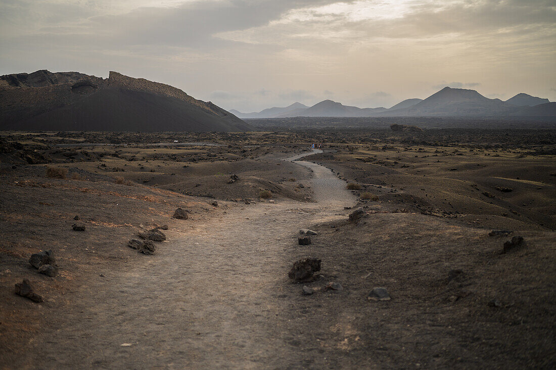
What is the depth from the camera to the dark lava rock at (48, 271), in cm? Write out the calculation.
Edges: (39, 267), (57, 274)
Actual span across the view ≈ 39.6 cm
Span in pixels = √((57 - 39)² + (274 - 267)²) = 19 px
Focal length ≈ 330 px
Depth = focal length · actual span / span in pixels = 330 · 39.6 / 19 = 687.8 cm
